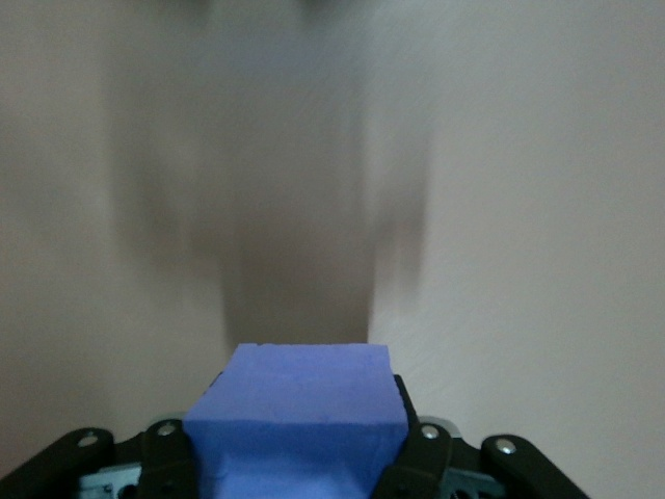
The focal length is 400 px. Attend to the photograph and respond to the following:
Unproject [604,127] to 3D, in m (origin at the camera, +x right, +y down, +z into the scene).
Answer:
(0.121, -0.057, 0.180)

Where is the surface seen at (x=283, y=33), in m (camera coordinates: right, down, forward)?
(-0.023, -0.096, 0.174)

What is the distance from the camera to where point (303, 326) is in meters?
0.200

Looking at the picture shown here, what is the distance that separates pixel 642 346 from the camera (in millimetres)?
200

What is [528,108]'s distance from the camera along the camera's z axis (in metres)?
0.179

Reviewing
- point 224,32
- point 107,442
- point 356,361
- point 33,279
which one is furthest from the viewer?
point 33,279

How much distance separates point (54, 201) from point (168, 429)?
13.7cm

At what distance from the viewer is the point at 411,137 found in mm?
182

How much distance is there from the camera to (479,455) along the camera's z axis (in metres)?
0.110

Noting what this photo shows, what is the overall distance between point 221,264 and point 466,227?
0.118 meters

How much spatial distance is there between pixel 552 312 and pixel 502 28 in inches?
5.25

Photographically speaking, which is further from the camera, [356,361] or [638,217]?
[638,217]

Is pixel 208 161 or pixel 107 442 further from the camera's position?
pixel 208 161

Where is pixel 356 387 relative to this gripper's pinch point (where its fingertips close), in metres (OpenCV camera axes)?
(0.017, -0.019, -0.035)

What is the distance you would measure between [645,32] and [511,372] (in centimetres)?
16.5

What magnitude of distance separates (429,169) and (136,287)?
0.152 metres

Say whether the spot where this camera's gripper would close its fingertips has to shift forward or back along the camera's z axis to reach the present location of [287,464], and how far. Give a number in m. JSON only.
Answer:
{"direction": "back", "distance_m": 0.056}

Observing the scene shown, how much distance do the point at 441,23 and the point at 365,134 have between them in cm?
5.7

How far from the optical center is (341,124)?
0.595 ft

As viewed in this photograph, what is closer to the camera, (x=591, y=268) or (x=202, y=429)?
(x=202, y=429)

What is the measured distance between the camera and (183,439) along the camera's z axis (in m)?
0.109

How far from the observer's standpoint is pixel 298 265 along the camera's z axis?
0.194 meters

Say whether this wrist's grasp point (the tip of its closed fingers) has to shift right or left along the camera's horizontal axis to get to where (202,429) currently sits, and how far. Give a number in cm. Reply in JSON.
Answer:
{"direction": "left", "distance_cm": 2.6}

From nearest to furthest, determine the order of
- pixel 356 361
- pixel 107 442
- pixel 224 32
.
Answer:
pixel 107 442
pixel 356 361
pixel 224 32

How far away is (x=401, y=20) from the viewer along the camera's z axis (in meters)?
0.173

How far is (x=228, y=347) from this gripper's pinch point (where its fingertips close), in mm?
60

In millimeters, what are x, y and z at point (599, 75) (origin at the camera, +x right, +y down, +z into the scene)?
(116, -79, 176)
